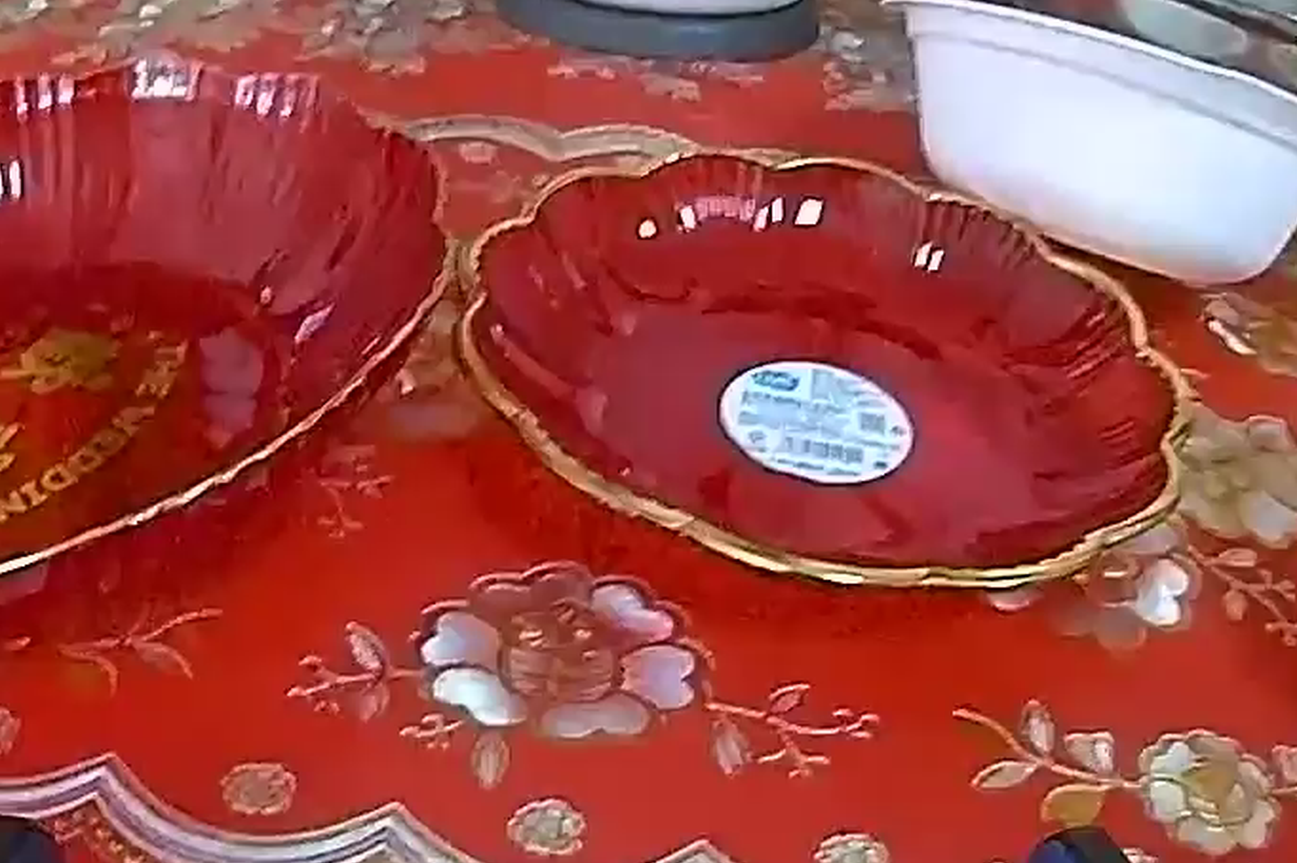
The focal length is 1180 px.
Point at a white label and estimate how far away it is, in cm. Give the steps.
Position in the image: (805, 419)
Edge pixels: (719, 402), (911, 441)
Span in the image = sqrt((911 - 719)**2 + (441 - 402)**2) = 196 px
True span ~ 4.4 cm
Depth = focal length * true span / span in the image = 1180 * 4.4 / 196 = 26.5 cm
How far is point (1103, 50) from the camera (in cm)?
23.8
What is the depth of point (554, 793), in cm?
18.6
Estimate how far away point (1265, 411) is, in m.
0.28
